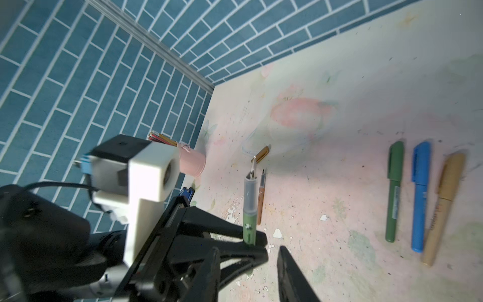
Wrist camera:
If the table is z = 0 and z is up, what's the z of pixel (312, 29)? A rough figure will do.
0.03 m

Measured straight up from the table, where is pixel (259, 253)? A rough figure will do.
0.20 m

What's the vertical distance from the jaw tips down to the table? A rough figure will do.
0.25 m

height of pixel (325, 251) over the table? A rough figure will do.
0.00 m

